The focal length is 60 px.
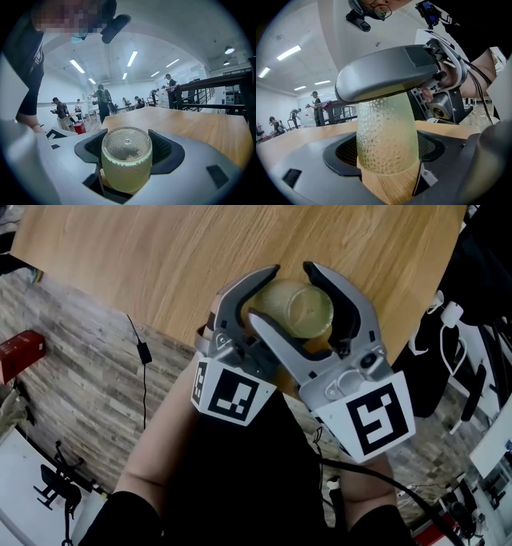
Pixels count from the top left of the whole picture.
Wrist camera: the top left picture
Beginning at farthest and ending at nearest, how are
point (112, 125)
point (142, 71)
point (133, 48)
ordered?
1. point (142, 71)
2. point (133, 48)
3. point (112, 125)

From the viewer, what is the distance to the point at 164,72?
5.02m

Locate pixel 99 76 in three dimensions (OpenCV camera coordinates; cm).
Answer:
(-246.1, -208.8, 468.0)

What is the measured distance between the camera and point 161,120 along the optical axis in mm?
455

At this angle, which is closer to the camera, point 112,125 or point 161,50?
point 112,125

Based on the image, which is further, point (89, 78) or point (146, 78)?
point (146, 78)

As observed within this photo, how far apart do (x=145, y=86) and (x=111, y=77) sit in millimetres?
3574

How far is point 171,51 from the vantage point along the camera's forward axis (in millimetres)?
2848

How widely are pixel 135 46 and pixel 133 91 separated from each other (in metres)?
4.11

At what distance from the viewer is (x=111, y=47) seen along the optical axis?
7.470 feet

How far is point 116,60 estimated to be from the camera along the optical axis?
3.31 m

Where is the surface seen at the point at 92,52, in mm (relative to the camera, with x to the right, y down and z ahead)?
(-1711, -2371, 2170)

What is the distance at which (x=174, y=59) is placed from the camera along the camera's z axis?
357.2cm

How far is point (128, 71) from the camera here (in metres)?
4.94

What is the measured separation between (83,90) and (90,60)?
11.609 feet

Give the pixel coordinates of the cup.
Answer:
(126,164)

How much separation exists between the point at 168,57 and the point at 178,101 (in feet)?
16.19

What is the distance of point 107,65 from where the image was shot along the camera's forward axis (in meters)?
3.54
